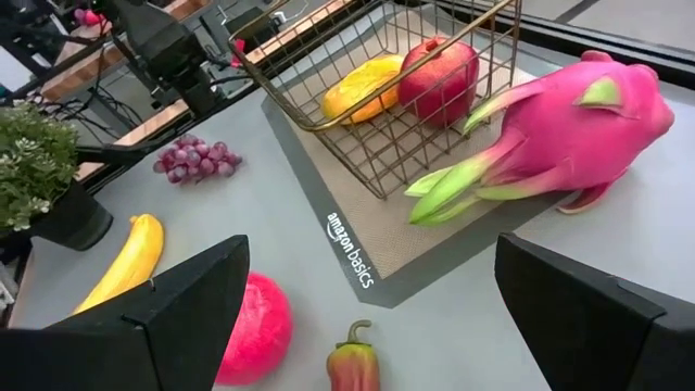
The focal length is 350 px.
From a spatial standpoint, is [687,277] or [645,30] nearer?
[687,277]

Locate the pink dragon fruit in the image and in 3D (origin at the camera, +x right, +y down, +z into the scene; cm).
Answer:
(554,137), at (13.3, -3.5, 22.4)

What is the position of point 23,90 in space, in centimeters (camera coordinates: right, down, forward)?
(-126.2, -39.7, 137.4)

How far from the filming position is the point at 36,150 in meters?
0.393

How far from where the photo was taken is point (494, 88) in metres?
0.374

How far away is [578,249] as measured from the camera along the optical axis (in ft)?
0.799

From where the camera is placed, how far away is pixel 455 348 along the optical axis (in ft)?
0.770

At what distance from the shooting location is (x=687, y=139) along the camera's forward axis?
26.1 cm

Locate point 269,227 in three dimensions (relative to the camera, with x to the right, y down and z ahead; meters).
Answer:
(-0.080, 0.038, 0.377)

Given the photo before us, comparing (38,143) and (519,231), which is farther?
(38,143)

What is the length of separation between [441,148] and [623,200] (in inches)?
5.93

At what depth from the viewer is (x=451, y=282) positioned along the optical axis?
0.263 meters

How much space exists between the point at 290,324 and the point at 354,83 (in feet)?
0.834

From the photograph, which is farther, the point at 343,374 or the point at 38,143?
the point at 38,143

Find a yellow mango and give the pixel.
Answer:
(364, 88)

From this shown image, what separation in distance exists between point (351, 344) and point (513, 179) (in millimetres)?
158

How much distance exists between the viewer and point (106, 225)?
0.498 meters

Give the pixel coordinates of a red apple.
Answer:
(441,75)

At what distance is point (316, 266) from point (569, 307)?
26.0 centimetres

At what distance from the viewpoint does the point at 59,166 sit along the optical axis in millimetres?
413
